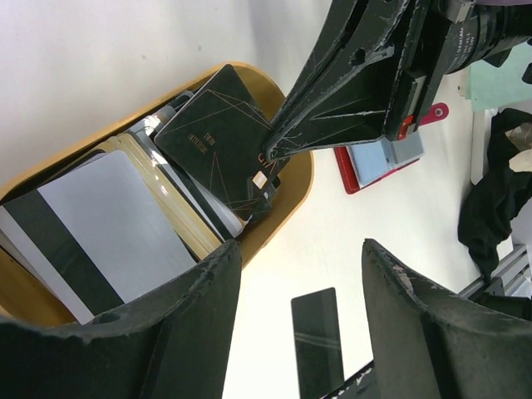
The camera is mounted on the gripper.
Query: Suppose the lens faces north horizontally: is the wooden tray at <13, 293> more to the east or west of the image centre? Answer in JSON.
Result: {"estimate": "west"}
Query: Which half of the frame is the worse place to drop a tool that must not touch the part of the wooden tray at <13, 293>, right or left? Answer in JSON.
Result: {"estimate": "left"}
